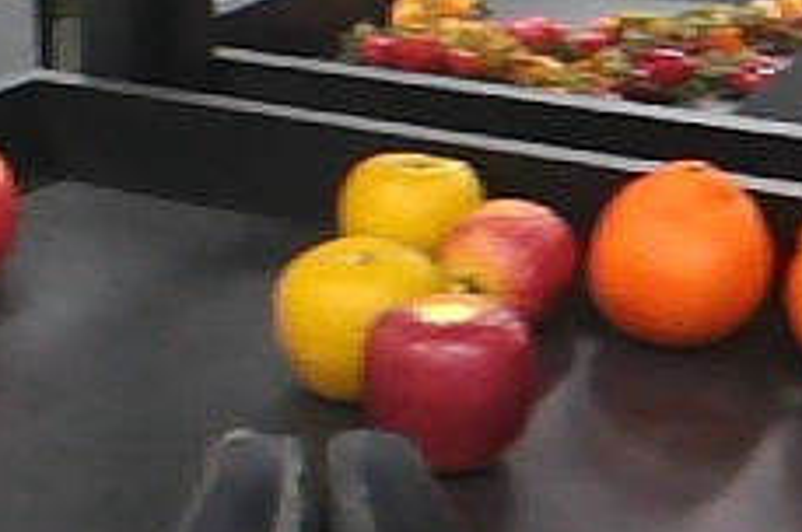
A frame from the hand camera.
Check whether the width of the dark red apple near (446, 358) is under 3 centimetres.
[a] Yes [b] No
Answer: b
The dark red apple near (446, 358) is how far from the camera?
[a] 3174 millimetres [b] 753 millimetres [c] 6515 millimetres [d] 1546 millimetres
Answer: b
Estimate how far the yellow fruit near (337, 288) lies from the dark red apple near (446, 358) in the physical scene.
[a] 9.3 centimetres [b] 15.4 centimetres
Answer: a
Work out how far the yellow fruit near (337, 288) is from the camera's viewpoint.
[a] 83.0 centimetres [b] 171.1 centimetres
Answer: a
